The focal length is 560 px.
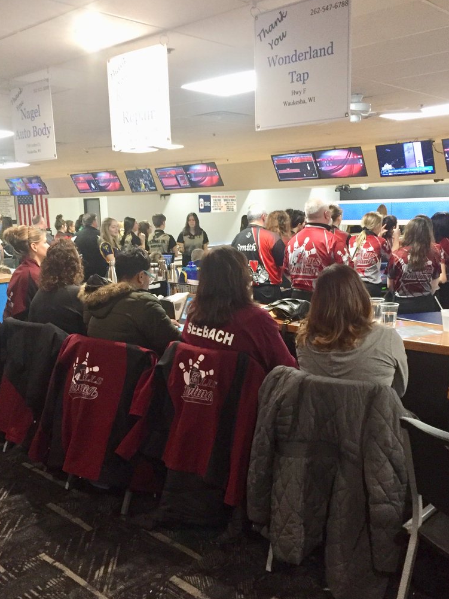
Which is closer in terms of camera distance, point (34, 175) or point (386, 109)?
point (386, 109)

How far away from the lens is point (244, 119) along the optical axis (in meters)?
6.40

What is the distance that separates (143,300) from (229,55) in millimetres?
2150

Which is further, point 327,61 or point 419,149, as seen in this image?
point 419,149

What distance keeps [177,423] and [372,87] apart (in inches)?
152

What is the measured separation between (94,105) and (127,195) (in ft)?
28.7

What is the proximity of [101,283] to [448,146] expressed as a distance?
652 cm

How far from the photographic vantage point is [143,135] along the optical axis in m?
3.64

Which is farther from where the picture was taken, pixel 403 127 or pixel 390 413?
pixel 403 127

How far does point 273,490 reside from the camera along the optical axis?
6.71 feet

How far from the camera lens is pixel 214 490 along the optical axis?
7.74 ft

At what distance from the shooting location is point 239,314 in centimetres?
241

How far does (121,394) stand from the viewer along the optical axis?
98.5 inches

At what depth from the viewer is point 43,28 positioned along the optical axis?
3.29m

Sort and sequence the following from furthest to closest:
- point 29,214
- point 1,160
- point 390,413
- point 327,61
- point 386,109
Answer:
point 29,214, point 1,160, point 386,109, point 327,61, point 390,413

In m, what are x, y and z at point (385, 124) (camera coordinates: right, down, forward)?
(2.00, -2.16, 7.00)

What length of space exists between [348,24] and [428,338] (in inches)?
58.0

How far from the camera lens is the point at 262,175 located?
10.6 metres

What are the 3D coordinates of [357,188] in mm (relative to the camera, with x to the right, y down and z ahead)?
(3007, -2493, 12708)

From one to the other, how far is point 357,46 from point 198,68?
1.22 metres

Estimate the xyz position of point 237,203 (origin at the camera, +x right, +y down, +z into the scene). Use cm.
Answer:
(32, -235, 1379)

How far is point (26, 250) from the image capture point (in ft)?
13.5

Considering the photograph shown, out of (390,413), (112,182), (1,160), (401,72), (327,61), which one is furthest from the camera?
(112,182)
